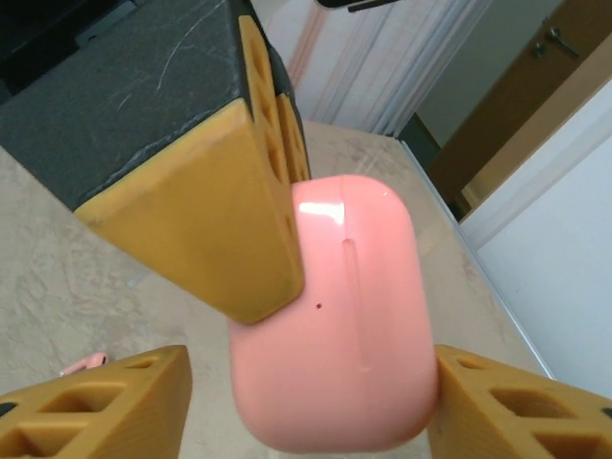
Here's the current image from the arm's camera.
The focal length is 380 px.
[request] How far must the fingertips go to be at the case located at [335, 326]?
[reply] 2.2 cm
